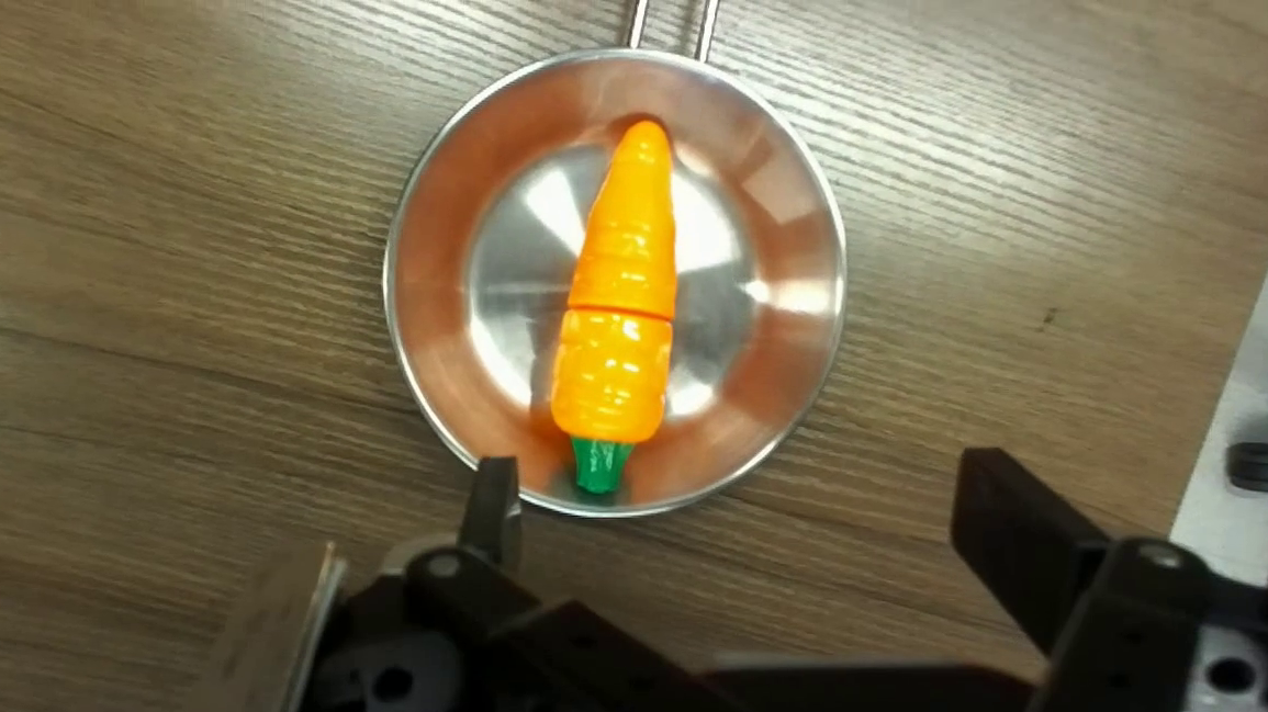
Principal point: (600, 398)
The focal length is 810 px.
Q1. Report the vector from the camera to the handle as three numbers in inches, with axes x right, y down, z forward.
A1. (0.4, -4.1, 9.5)

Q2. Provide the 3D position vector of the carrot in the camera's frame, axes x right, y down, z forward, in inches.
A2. (0.3, -0.8, 9.3)

